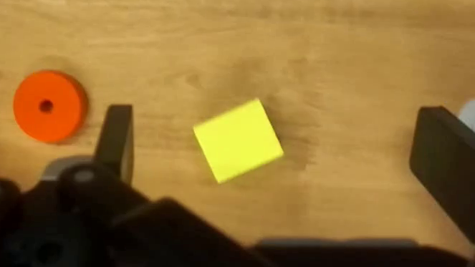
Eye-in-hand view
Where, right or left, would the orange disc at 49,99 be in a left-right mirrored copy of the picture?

right

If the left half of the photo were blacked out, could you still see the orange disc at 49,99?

no

